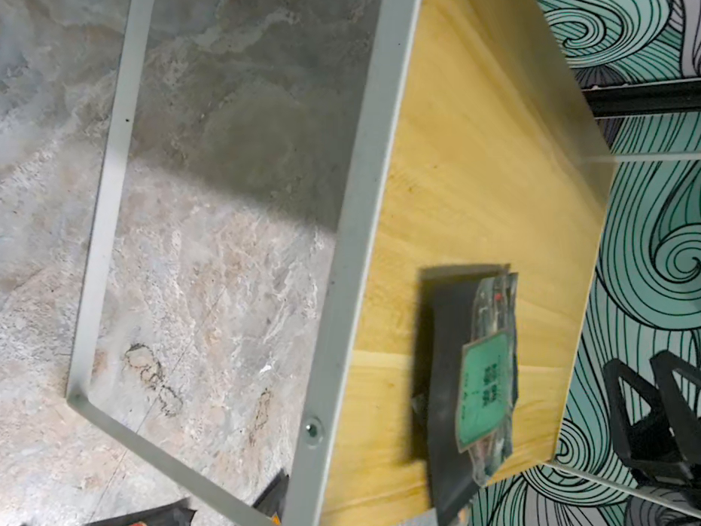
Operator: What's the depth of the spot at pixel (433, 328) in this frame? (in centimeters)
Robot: Looks like 18.6 cm.
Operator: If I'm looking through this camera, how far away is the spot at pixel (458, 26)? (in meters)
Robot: It's about 0.171 m away.
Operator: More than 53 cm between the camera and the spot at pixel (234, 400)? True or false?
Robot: False
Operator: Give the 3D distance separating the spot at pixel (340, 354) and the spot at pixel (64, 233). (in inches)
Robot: 6.4 in or so.
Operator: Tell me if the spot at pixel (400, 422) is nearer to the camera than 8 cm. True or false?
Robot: False
